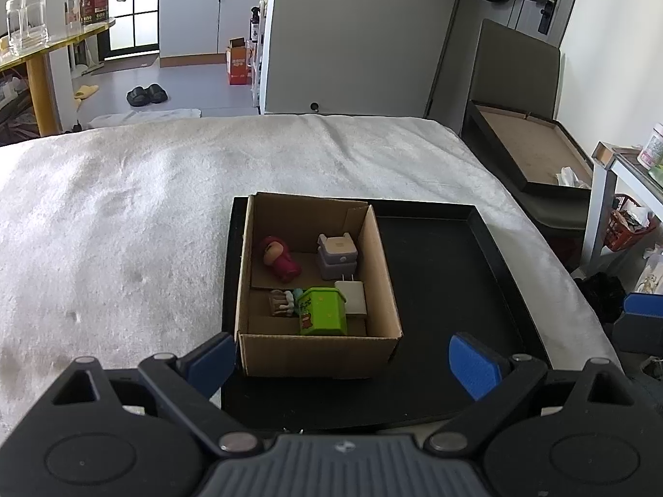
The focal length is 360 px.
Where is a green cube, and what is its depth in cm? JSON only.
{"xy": [322, 305], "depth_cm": 38.4}
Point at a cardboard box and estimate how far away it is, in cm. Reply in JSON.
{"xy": [274, 348], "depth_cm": 31.3}
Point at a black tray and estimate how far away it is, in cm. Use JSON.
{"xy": [454, 283], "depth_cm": 52.1}
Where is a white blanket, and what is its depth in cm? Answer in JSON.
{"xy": [94, 239], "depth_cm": 46.5}
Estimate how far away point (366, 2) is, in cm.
144.1
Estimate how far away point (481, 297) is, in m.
0.507
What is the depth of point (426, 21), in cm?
156.8
